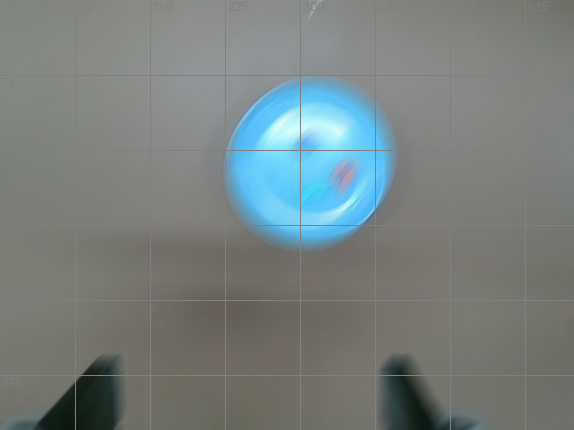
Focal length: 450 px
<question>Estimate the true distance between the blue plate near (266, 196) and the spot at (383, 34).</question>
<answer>Around 25.1 cm</answer>
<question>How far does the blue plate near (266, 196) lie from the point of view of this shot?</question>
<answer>Around 57.2 cm</answer>
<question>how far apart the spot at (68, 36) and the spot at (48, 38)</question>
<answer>Around 2.6 cm</answer>
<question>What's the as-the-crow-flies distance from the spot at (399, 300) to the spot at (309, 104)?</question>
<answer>Around 28.5 cm</answer>
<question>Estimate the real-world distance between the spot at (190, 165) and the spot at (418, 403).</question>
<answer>Around 48.8 cm</answer>
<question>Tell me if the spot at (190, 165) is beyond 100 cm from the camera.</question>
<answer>No</answer>
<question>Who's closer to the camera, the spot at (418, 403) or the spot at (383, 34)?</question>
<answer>The spot at (418, 403)</answer>
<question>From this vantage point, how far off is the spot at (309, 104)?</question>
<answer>Around 55.6 cm</answer>
